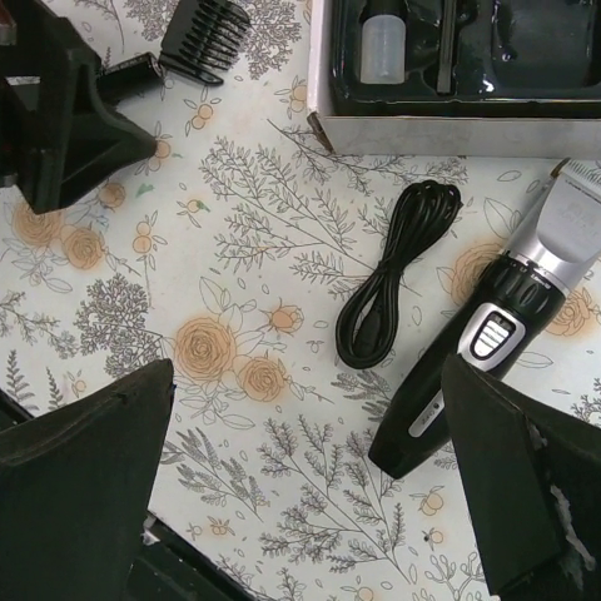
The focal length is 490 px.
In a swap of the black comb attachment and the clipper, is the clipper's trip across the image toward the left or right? left
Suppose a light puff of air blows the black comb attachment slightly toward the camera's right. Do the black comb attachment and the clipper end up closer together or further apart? closer together
